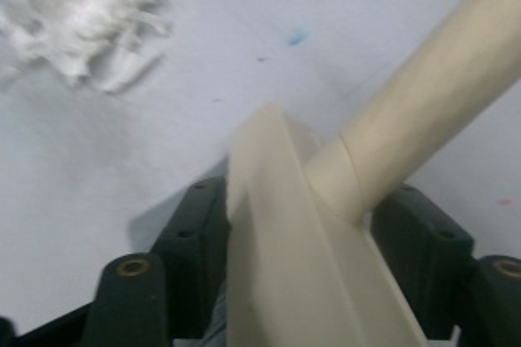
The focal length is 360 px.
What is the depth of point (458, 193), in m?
0.156
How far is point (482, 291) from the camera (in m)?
0.067
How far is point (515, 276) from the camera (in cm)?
6.8
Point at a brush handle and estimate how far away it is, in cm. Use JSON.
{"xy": [500, 32], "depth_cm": 6.9}
